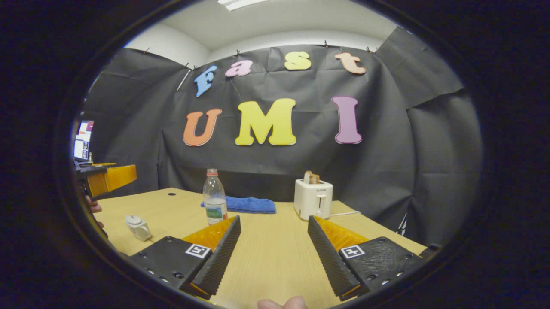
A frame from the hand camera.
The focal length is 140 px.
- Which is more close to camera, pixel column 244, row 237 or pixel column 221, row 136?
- Pixel column 244, row 237.
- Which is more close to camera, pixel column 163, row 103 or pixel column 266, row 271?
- Pixel column 266, row 271.
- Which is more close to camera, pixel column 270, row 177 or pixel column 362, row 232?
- Pixel column 362, row 232.
